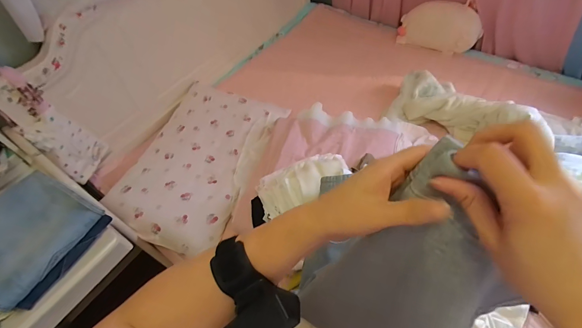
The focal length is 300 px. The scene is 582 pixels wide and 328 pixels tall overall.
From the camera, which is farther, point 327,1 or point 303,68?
point 327,1

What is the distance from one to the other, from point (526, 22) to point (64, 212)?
1732 millimetres

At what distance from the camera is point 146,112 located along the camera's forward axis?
1194mm

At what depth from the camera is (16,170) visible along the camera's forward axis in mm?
858

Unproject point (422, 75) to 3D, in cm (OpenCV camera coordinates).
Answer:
(51.7, -34.7, 116.7)

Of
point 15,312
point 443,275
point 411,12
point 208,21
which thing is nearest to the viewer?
point 443,275

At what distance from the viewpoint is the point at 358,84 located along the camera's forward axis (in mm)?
1329

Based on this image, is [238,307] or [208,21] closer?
[238,307]

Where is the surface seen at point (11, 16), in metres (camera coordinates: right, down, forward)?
(-0.674, -0.357, 0.740)

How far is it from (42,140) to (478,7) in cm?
171.5

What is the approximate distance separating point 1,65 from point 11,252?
0.47 meters

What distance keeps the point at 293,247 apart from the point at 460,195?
0.14 metres

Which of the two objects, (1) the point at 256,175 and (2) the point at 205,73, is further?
(2) the point at 205,73

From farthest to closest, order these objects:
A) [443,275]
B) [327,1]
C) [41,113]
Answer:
[327,1] > [41,113] > [443,275]

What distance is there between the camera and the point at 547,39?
1223 mm

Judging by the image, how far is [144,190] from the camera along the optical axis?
1013 millimetres

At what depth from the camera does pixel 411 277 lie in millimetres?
287

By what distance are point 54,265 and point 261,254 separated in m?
0.64

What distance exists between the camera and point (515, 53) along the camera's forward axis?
1.33 m

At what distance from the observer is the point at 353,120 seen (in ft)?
3.45

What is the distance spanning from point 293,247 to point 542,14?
151.5cm

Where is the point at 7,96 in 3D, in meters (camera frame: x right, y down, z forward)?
(-0.736, -0.176, 0.797)

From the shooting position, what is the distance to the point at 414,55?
1.38m
